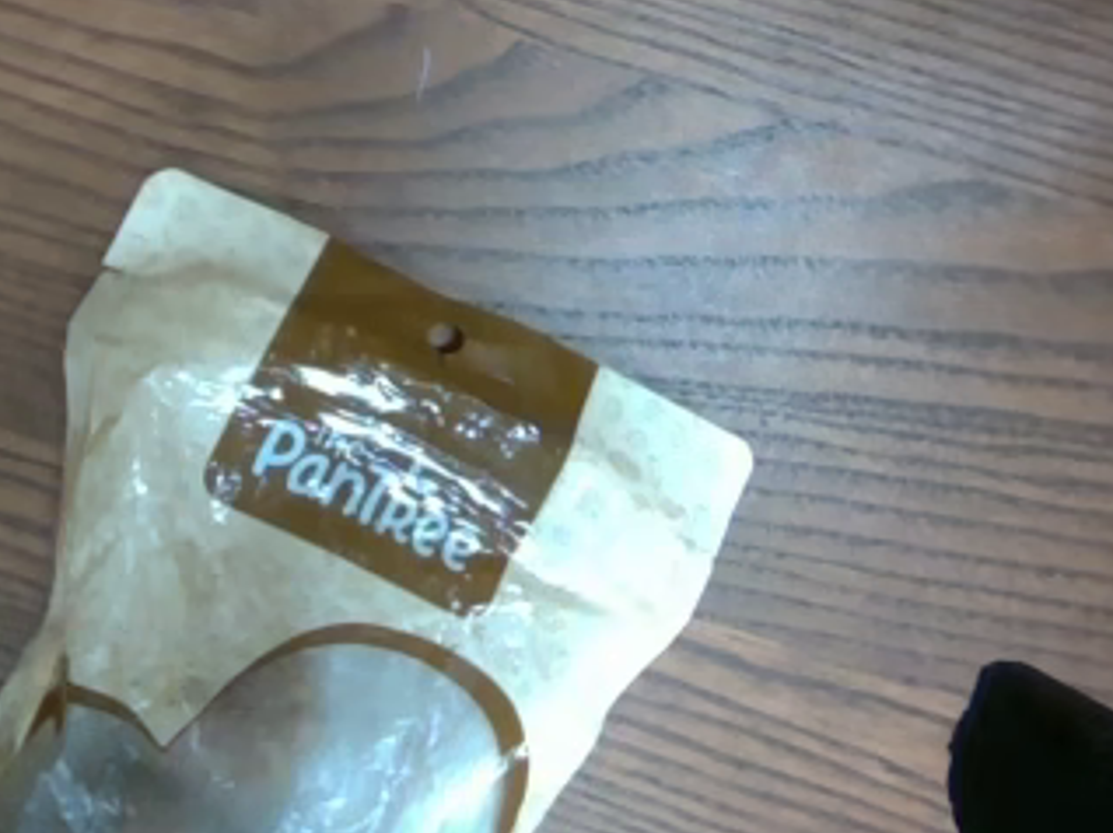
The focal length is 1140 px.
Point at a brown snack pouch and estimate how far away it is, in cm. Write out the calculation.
Position in the image: (397, 512)
Edges: (61, 565), (568, 778)
Size in the image = √((568 - 61)² + (778 - 565)²) = 550 px
True size ≈ 12.6 cm
Distance = focal length · true size / size in the image = 1140 · 12.6 / 550 = 26.1 cm
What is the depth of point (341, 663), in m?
0.249
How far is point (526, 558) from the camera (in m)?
0.253
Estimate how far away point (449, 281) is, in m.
0.268
